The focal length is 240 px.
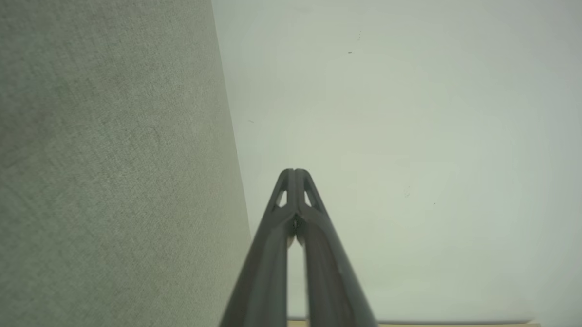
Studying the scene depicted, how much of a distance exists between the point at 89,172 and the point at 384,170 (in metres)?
0.626

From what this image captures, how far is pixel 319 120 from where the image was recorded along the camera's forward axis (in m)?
0.599

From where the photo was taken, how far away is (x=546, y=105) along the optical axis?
20.54 inches

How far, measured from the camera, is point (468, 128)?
1.878ft

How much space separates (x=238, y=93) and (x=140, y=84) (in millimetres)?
434

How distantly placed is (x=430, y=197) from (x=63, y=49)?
29.99 inches

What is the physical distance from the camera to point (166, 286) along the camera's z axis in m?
0.216

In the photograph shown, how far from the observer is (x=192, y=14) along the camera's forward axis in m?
0.265

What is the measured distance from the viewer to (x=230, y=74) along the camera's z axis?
1.886 feet

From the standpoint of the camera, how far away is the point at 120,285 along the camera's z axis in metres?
0.162

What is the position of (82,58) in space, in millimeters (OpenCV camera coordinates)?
(-122, -62, 131)

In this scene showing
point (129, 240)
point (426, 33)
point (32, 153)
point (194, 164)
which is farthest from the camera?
point (426, 33)

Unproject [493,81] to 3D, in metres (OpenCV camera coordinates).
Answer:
(0.448, -0.182, 0.517)

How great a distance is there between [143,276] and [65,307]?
0.063 metres

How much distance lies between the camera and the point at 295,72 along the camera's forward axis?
22.12 inches

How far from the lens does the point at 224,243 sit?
1.221 ft

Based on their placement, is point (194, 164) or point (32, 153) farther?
point (194, 164)

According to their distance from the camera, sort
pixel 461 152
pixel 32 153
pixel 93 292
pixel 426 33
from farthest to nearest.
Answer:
pixel 461 152 → pixel 426 33 → pixel 93 292 → pixel 32 153

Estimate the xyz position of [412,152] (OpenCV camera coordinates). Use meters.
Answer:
(0.315, -0.028, 0.611)

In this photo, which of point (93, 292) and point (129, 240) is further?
point (129, 240)

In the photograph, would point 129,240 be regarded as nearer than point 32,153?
No

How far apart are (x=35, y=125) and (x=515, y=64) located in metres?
0.742

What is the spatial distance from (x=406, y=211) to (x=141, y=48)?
71.9cm
